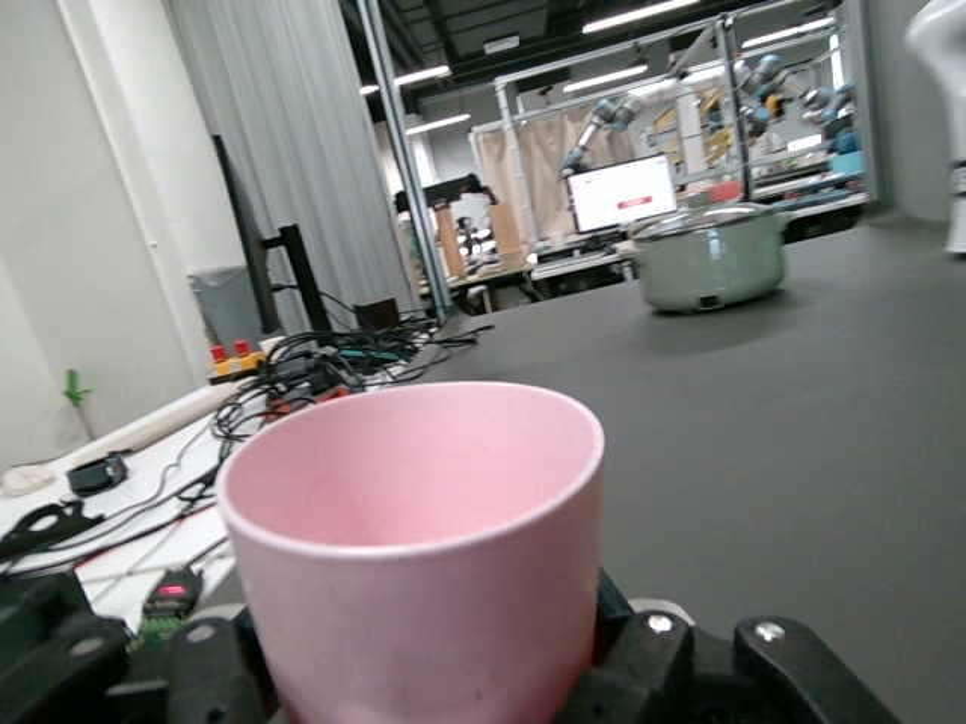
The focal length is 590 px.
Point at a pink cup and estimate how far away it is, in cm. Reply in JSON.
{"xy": [414, 527], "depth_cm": 14.0}
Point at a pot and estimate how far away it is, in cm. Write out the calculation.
Pixel: (713, 257)
Edge pixels: (635, 270), (781, 246)
Size in the image = sqrt((781 - 635)^2 + (270 - 246)^2) = 148 px
Actual size ≈ 23.7 cm
Distance from the camera = focal length * actual size / size in the image = 590 * 23.7 / 148 = 94.5 cm
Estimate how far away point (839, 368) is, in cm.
58.0
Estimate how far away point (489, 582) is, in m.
0.080
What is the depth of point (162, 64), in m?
2.426
